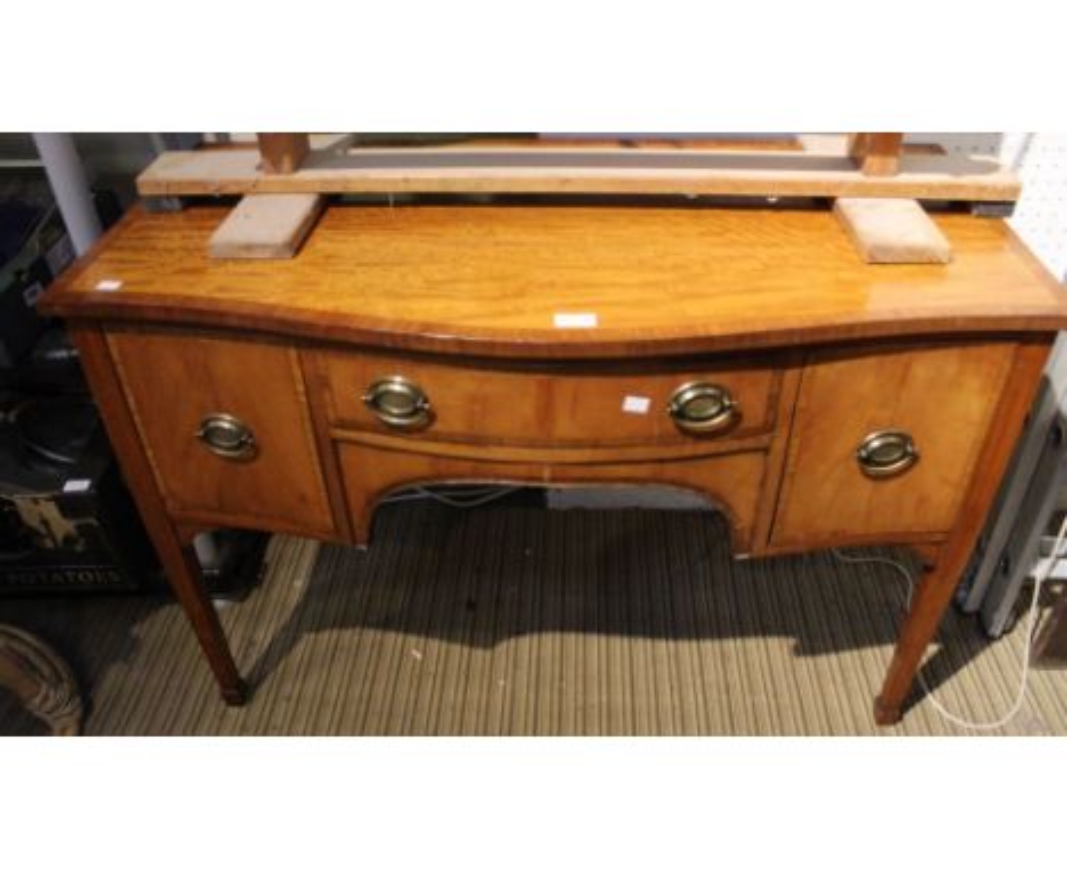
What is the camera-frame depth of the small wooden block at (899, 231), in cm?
111.0
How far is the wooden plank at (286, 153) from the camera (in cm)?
122.2
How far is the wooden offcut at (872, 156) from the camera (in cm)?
119.2
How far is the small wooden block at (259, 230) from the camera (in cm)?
113.7
